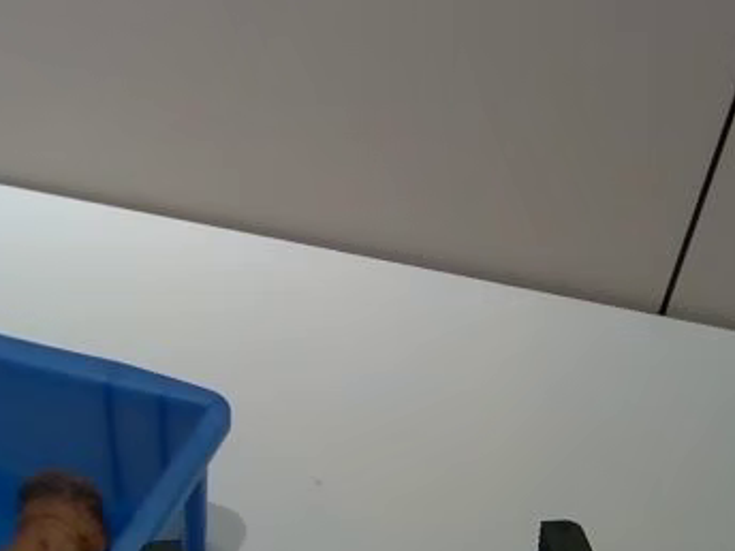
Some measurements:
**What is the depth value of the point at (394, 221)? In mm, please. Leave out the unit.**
571

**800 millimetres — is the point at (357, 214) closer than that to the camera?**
yes

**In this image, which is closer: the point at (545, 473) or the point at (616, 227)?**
point at (545, 473)

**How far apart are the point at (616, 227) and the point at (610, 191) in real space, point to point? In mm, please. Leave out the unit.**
25

